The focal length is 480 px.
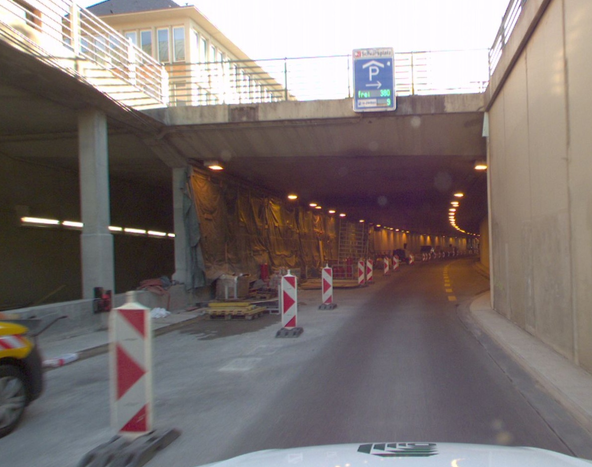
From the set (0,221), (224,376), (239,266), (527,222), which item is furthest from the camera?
(239,266)

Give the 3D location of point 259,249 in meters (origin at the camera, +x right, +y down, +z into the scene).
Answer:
(-1.37, 0.72, 21.54)

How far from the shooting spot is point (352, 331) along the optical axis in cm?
972

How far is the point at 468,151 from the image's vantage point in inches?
539

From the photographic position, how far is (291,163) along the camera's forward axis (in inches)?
630

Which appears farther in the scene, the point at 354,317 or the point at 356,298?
the point at 356,298

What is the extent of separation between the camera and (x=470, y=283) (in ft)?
71.1

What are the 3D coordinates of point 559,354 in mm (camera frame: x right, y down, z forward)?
(3713, 1683, 6131)

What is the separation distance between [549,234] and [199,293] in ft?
37.1

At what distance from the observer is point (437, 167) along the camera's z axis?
16122mm

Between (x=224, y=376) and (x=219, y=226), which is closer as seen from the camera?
(x=224, y=376)

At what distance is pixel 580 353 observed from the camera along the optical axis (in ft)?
17.6

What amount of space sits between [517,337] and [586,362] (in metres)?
2.42

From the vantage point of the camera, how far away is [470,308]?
12.1 metres

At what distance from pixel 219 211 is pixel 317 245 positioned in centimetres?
1490

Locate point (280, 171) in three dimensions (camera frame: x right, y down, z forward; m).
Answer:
(-0.38, -2.14, 17.68)

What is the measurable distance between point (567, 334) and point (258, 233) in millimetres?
16739

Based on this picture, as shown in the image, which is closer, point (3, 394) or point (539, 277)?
point (3, 394)

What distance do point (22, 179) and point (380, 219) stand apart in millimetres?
33012

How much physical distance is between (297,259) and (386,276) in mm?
5629

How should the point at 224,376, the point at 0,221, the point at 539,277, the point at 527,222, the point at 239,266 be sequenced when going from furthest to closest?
1. the point at 239,266
2. the point at 0,221
3. the point at 527,222
4. the point at 539,277
5. the point at 224,376

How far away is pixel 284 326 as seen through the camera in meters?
10.7

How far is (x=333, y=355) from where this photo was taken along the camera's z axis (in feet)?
24.9
